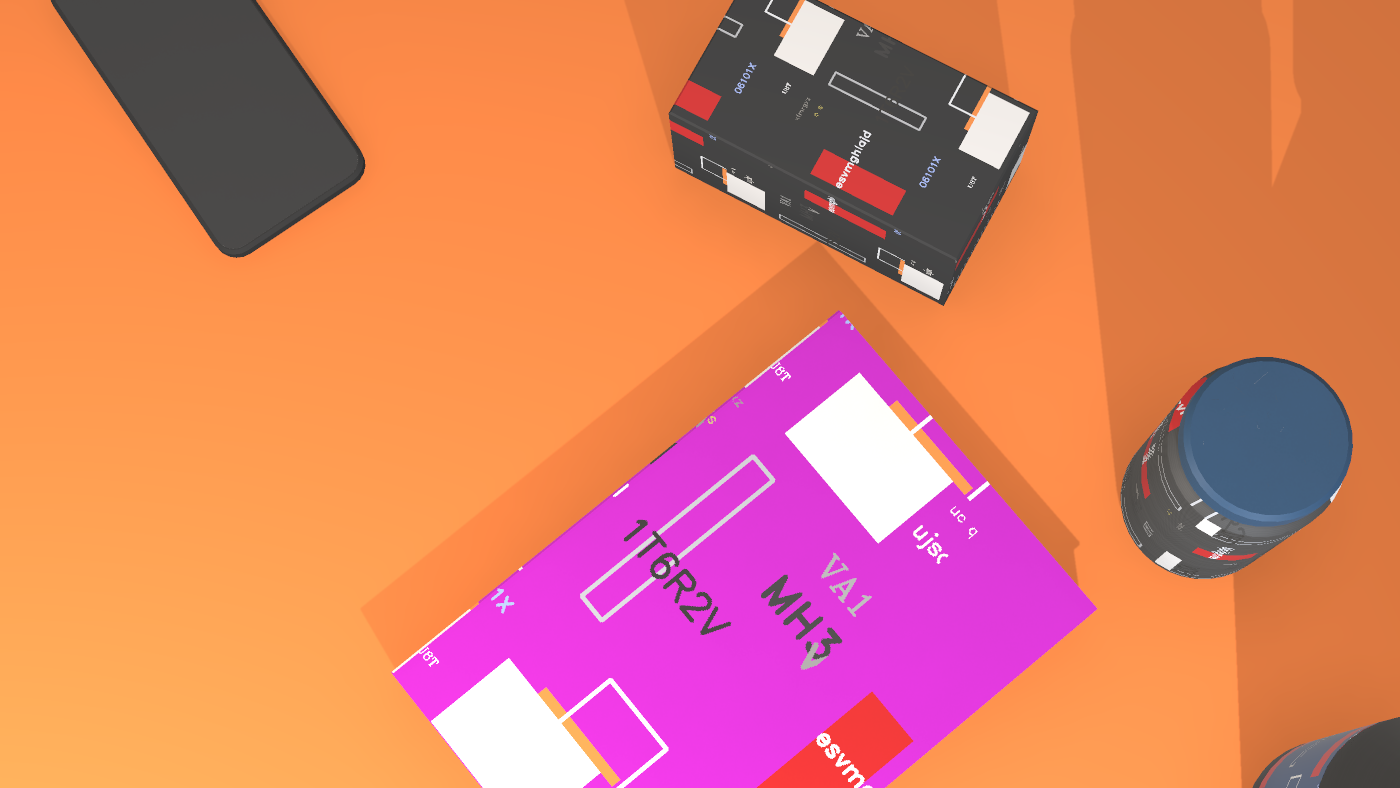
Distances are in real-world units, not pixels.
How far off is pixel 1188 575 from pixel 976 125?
19.6cm

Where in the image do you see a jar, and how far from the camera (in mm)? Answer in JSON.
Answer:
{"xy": [1236, 467], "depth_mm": 800}

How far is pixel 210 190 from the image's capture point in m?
0.966

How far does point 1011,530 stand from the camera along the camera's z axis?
911 millimetres

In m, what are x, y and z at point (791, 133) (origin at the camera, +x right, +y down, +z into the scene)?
(0.035, -0.100, 0.899)

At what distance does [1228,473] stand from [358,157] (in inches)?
15.14

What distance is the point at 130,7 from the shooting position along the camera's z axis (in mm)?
984

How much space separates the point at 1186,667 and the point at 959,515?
4.31 inches

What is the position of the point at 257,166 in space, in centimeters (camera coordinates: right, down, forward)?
(-18.3, -9.4, 96.8)

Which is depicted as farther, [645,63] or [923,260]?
[645,63]

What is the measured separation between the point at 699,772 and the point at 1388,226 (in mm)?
360

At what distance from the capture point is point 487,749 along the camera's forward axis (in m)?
0.899

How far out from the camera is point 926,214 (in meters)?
0.891

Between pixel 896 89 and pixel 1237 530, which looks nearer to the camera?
pixel 1237 530

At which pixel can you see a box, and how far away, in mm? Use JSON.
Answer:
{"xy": [850, 138], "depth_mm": 898}

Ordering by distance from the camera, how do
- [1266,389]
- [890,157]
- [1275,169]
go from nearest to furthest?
[1266,389] < [890,157] < [1275,169]

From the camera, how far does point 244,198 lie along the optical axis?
0.965 metres

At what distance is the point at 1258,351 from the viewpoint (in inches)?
37.33

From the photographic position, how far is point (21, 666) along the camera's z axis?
93.5 cm
